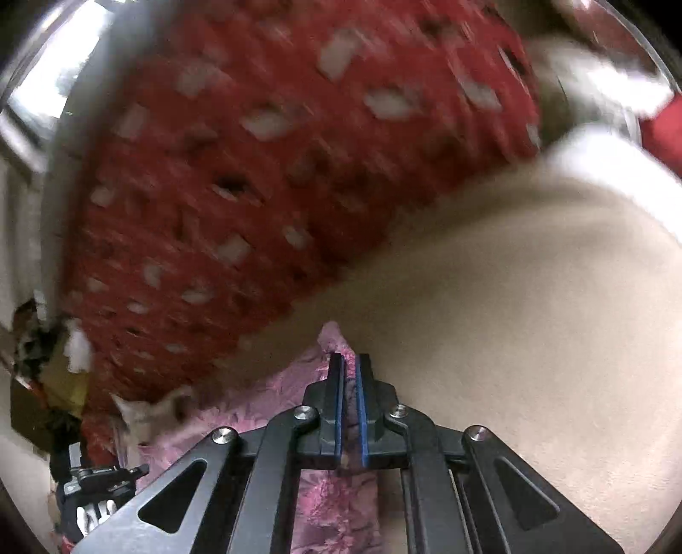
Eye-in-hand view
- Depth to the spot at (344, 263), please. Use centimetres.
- 27.2 cm.
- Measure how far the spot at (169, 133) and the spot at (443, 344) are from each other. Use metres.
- Around 0.252 m, point to point.
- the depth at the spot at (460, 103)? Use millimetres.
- Maybe 161 mm.
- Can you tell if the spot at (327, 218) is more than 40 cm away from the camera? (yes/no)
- no
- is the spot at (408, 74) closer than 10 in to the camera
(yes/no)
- yes
